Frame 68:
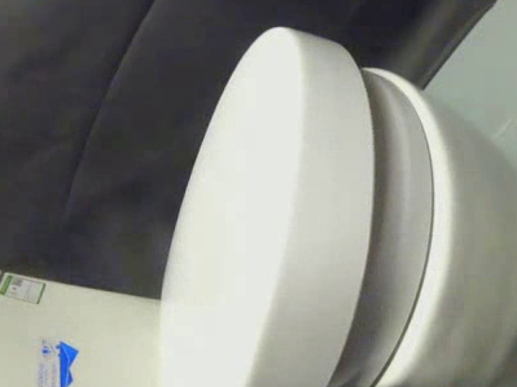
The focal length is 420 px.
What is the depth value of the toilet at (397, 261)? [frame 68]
The estimated depth of the toilet at (397, 261) from the camera is 6.7 inches.
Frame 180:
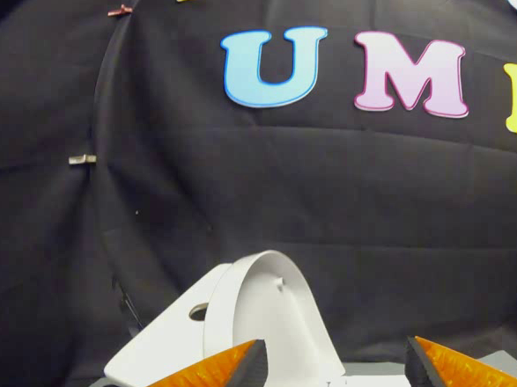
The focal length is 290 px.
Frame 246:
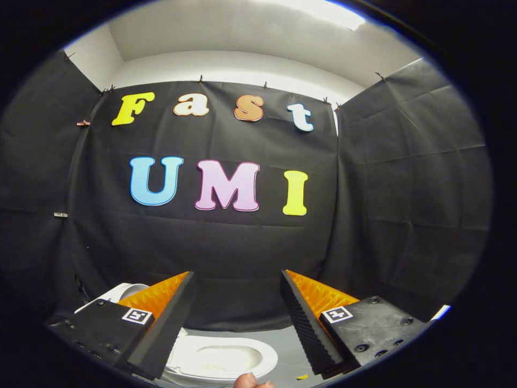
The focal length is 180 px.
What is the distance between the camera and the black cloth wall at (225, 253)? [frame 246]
The camera is separated from the black cloth wall at (225, 253) by 34.4 inches.
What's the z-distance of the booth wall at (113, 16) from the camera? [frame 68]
The distance from the camera to the booth wall at (113, 16) comes out to 26.5 inches.
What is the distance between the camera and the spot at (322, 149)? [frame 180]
Looking through the camera, the spot at (322, 149) is about 30.7 inches away.
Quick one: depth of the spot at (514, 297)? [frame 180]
The range from the camera to the spot at (514, 297) is 28.3 inches.
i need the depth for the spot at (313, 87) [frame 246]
The spot at (313, 87) sits 52.3 inches from the camera.
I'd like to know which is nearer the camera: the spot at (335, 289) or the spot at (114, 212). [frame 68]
Between the spot at (335, 289) and the spot at (114, 212), the lens is nearest to the spot at (335, 289).
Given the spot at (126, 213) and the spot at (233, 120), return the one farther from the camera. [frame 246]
In terms of distance to the camera, between the spot at (126, 213) and the spot at (233, 120) the larger belongs to the spot at (233, 120).
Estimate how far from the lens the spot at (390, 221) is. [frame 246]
The z-distance from the camera to the spot at (390, 221) is 29.0 inches.
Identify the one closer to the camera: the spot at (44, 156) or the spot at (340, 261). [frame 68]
Comparing the spot at (44, 156) and the spot at (340, 261), the smaller distance from the camera belongs to the spot at (340, 261).
